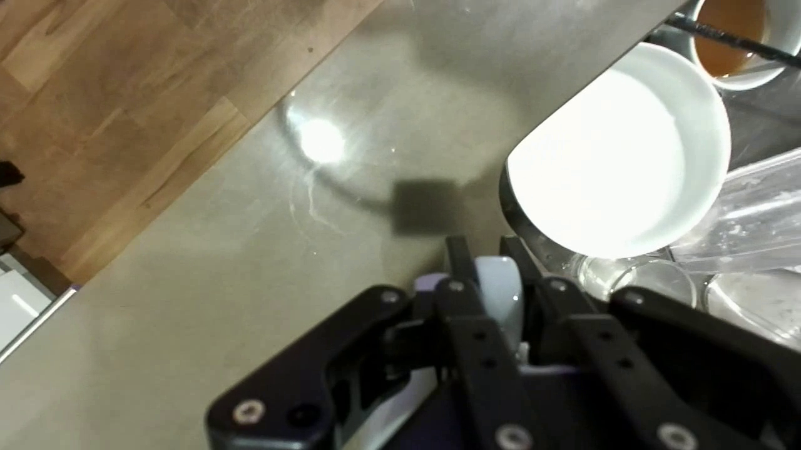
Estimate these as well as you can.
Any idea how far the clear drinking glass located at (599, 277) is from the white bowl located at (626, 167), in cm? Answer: around 9.3 centimetres
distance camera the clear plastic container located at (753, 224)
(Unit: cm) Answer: around 35.1 centimetres
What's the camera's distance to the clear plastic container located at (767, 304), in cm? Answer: around 39.9 centimetres
